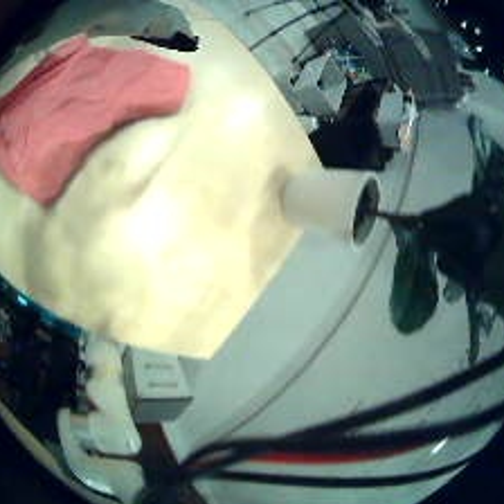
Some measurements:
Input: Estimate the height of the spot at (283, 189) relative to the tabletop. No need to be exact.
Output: 0 cm
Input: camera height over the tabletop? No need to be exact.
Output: 35 cm
